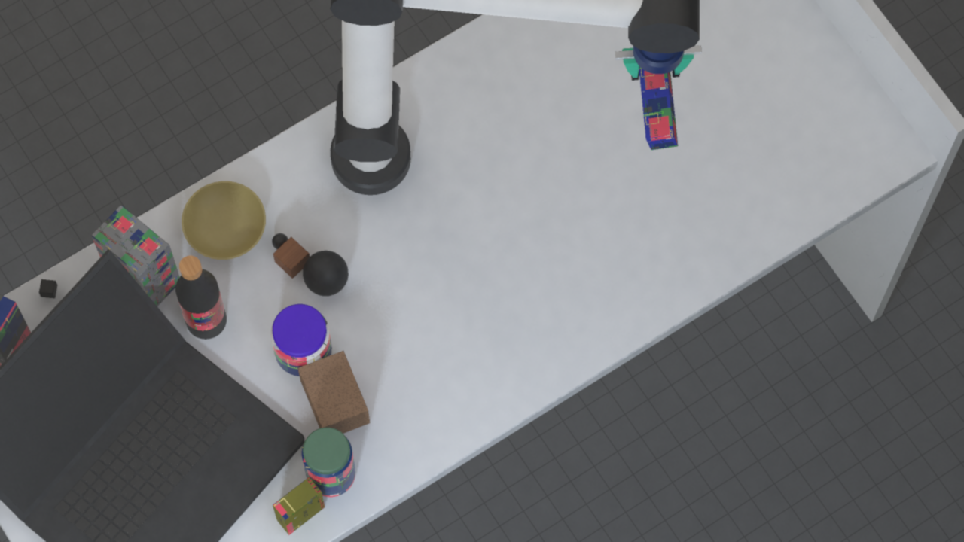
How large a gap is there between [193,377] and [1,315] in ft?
0.99

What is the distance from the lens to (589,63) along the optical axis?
153.61 inches

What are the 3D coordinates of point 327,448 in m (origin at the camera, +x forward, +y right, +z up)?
(3.561, -0.213, -0.245)

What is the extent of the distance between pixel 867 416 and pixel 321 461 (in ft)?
4.18

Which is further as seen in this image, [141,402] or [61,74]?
[61,74]

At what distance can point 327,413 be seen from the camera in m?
3.65

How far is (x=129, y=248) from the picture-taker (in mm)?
3632

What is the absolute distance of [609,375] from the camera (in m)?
4.49

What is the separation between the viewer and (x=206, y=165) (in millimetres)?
4623

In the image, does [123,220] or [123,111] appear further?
[123,111]

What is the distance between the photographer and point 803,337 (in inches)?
177.81

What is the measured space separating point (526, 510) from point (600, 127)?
833mm

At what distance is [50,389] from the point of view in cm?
359.9

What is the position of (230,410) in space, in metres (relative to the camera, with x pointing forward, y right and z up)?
(3.702, -0.361, -0.200)

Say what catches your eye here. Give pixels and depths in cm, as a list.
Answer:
- laptop (129, 424): 369.4 cm
- bowl (224, 220): 380.9 cm

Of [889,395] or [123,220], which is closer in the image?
[123,220]

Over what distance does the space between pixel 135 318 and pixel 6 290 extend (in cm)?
94.6

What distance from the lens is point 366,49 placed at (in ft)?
11.15
